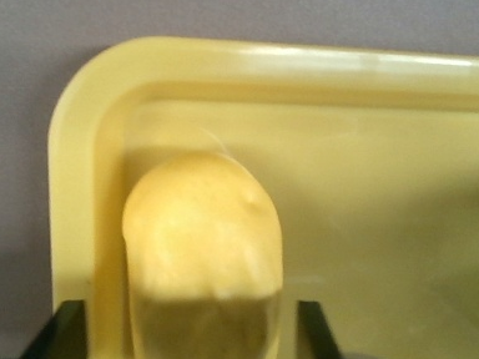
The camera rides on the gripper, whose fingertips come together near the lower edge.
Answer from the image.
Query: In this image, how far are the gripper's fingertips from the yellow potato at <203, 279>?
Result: 1.2 in
